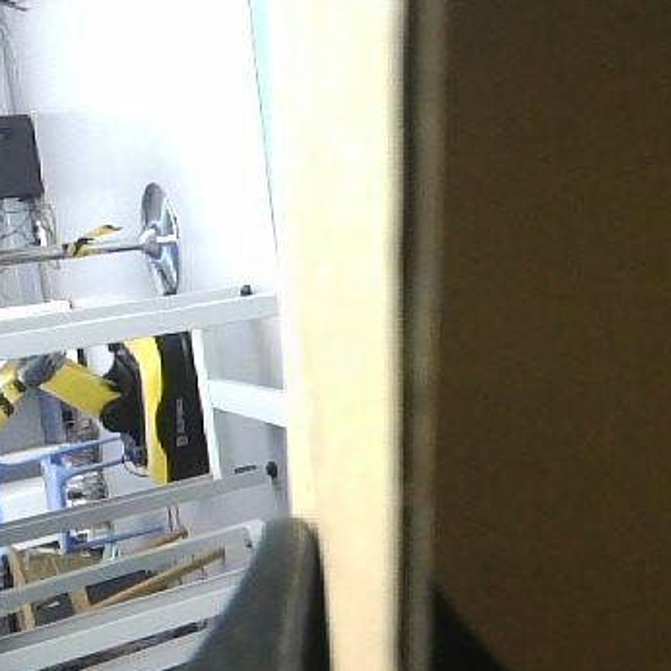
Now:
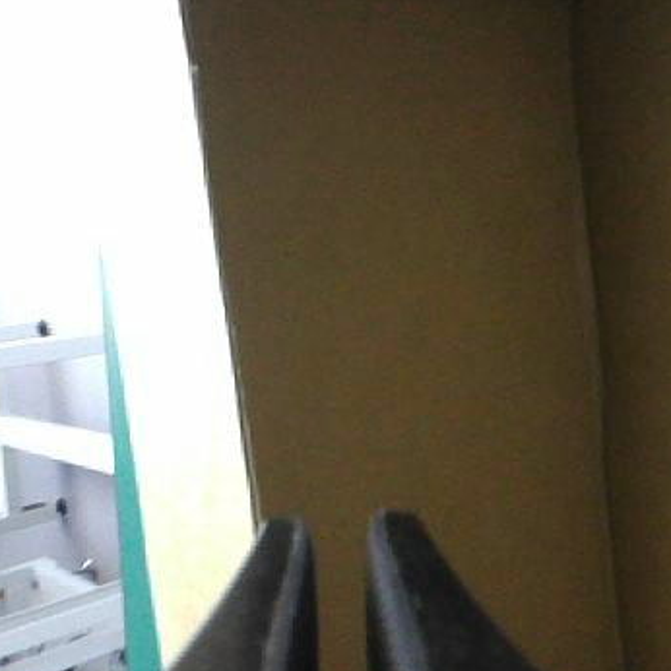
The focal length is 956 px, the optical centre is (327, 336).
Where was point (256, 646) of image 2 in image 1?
on the gripper
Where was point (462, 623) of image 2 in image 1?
on the gripper
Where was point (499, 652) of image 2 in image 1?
on the gripper
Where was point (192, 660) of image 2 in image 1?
on the gripper
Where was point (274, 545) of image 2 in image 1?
on the gripper
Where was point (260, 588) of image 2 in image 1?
on the gripper
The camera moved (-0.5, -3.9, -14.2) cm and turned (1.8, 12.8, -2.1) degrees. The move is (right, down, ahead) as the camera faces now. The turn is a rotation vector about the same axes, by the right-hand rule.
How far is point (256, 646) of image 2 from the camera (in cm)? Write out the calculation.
Same point in image 1: it moves with the camera, so can't triangulate
Depth: about 8.6 cm
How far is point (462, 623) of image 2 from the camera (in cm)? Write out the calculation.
Same point in image 1: it moves with the camera, so can't triangulate
Depth: about 8.9 cm
